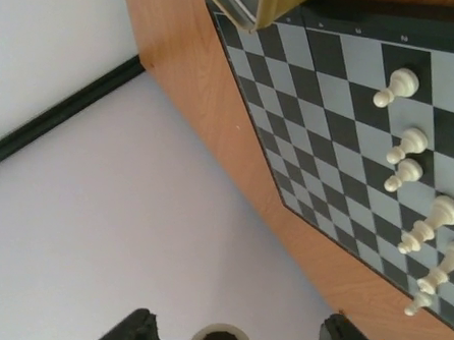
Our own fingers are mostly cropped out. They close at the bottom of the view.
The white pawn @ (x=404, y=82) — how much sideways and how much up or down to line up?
Right 85mm, up 26mm
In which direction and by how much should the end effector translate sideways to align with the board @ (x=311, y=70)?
Right 49mm
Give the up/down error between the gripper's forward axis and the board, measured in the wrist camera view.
Up 17mm
